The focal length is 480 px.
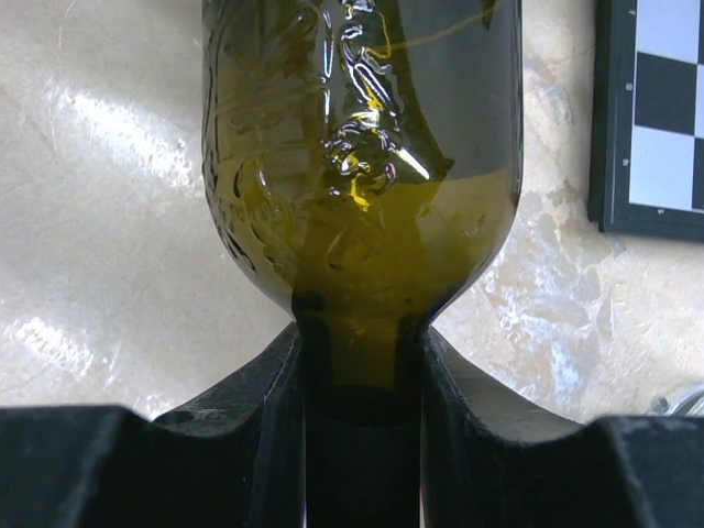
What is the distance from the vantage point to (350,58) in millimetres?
94

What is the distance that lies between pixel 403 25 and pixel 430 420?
8.1 centimetres

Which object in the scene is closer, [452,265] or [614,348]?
[452,265]

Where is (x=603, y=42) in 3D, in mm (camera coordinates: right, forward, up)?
(120, 223, 105)

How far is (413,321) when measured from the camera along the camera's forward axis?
11.0 cm

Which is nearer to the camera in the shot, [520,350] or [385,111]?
[385,111]

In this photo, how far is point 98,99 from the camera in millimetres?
186

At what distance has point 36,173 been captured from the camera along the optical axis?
0.590 feet

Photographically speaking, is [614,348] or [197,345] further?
[614,348]

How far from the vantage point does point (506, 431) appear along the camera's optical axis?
0.207ft

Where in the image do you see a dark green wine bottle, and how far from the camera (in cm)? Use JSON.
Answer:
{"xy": [363, 165], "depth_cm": 9.6}

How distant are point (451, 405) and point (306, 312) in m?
0.04

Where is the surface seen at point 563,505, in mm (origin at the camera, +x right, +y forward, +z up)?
(18, 39, -20)

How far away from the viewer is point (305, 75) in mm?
96

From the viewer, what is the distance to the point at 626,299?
0.23m

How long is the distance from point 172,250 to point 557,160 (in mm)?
180

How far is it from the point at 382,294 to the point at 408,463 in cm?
4.3

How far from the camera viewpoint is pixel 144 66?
0.622ft
